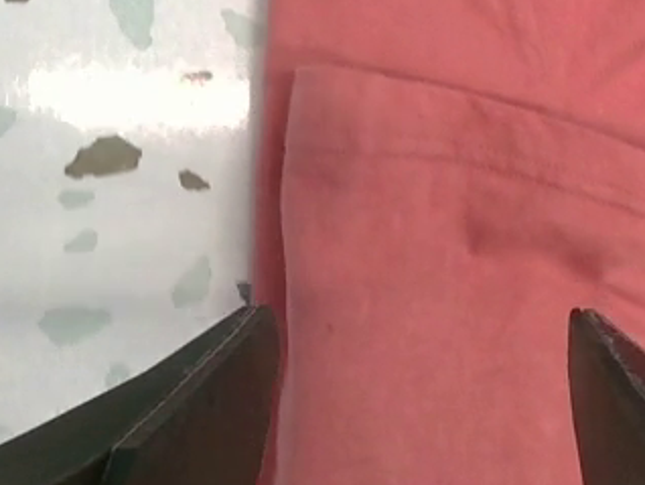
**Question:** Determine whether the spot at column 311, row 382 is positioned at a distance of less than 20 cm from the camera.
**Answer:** no

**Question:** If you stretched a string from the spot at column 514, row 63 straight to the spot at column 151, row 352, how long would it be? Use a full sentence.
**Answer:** Measured point to point, the spot at column 514, row 63 and the spot at column 151, row 352 are 14.8 cm apart.

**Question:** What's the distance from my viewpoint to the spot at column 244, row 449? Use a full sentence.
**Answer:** The image puts the spot at column 244, row 449 at a depth of 12.9 cm.

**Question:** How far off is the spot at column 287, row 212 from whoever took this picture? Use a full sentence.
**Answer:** From the lens, the spot at column 287, row 212 is about 23.9 cm away.

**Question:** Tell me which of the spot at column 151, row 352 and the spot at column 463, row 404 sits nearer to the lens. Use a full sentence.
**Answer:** Depth-wise, of the spot at column 151, row 352 and the spot at column 463, row 404, the nearer is the spot at column 151, row 352.

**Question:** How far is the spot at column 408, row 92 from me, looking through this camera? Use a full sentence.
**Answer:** The distance between the lens and the spot at column 408, row 92 is 25.0 cm.

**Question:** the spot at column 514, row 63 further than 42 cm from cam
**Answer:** no

